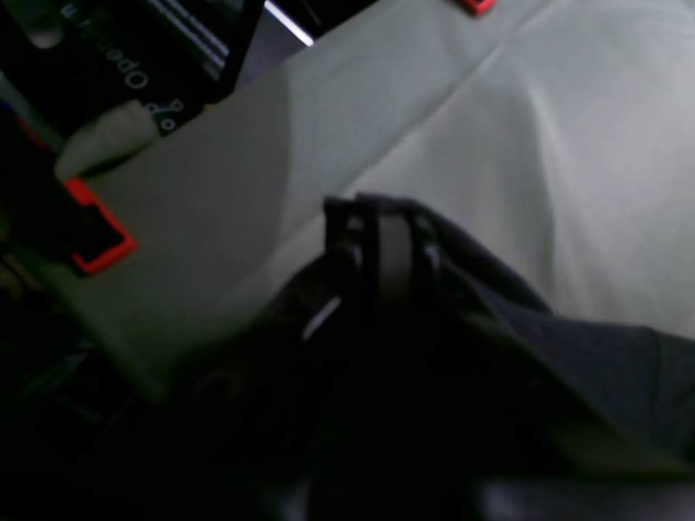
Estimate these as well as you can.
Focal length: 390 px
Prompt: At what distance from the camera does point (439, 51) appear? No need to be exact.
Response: 31 cm

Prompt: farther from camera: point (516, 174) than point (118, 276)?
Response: yes

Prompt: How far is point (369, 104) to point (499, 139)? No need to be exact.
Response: 10 cm

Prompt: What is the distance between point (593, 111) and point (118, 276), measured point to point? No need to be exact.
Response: 36 cm

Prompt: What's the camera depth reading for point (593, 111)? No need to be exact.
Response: 31 cm

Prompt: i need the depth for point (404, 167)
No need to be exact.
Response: 27 cm

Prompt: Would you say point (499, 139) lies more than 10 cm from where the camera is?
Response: yes

